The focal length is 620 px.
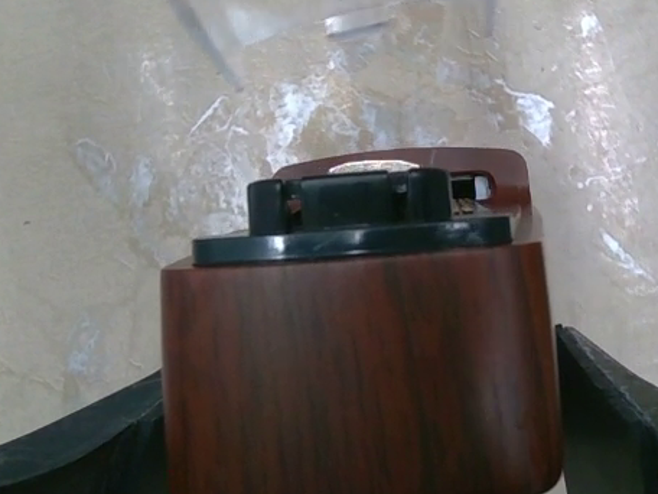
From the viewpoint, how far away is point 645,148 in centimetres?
24.5

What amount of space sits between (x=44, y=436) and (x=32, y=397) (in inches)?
7.88

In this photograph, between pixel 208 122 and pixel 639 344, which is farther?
pixel 208 122

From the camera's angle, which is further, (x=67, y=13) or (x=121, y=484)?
(x=67, y=13)

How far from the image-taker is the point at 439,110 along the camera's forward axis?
26.1 centimetres

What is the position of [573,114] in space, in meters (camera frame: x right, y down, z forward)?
(0.104, -0.057, 0.252)

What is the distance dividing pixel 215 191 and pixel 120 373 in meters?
0.083

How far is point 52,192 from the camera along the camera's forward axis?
0.285 m

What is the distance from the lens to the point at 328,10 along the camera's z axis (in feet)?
0.901

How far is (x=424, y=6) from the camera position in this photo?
0.268 meters

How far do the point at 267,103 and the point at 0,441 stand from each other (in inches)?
6.88

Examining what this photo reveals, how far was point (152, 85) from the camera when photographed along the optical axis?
0.283m

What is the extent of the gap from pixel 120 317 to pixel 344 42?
0.149 metres

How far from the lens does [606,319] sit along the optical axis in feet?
0.787

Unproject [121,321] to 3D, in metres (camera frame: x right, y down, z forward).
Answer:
(-0.083, 0.030, 0.273)

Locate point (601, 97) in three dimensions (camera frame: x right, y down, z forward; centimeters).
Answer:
(11.6, -6.4, 25.0)

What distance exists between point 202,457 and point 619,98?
0.781 feet

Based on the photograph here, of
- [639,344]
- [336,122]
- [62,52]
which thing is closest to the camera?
[639,344]

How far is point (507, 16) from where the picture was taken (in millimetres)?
261

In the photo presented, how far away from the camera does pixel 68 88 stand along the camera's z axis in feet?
0.949

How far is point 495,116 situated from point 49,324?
0.205 m

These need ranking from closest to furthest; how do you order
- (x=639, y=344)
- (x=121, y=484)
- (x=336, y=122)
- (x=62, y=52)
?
(x=121, y=484) → (x=639, y=344) → (x=336, y=122) → (x=62, y=52)

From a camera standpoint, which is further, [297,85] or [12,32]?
[12,32]
